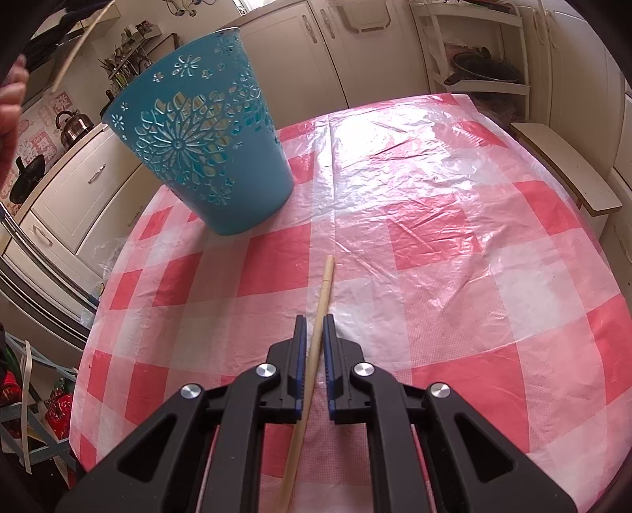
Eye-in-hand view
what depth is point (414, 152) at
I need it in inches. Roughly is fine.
Approx. 8 inches
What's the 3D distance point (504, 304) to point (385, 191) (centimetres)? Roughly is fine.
Approx. 12 centimetres
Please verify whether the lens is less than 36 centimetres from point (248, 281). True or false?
True
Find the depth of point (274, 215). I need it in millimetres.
Approx. 207 millimetres
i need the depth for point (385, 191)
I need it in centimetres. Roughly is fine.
Approx. 18 centimetres
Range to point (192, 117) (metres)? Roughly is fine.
Approx. 0.12 metres
